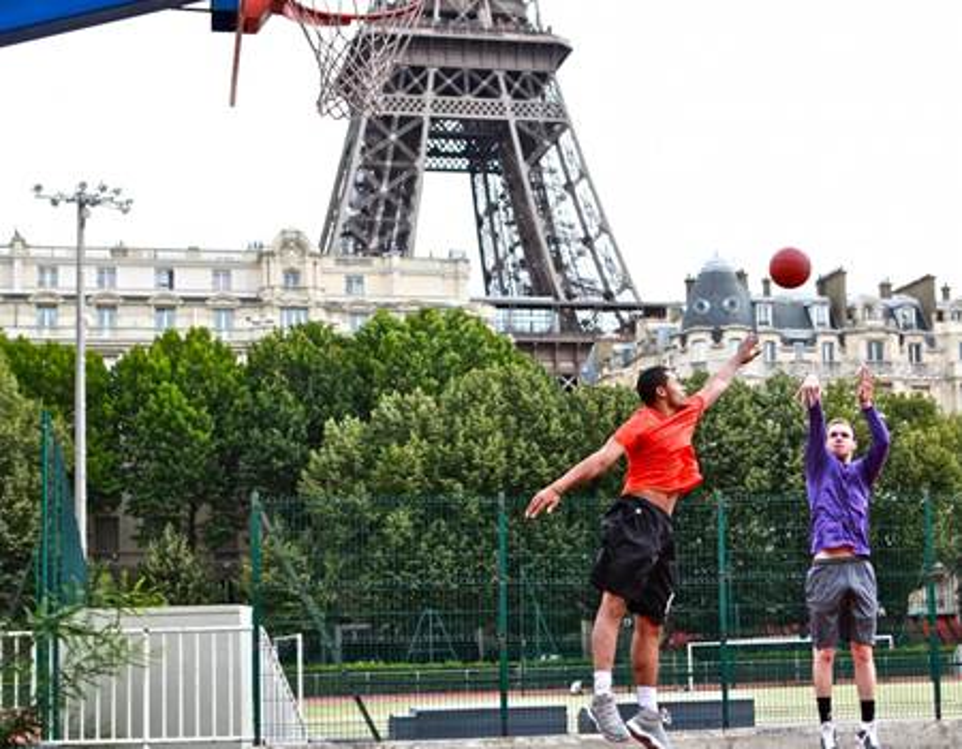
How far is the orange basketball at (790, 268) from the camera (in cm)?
1094.5
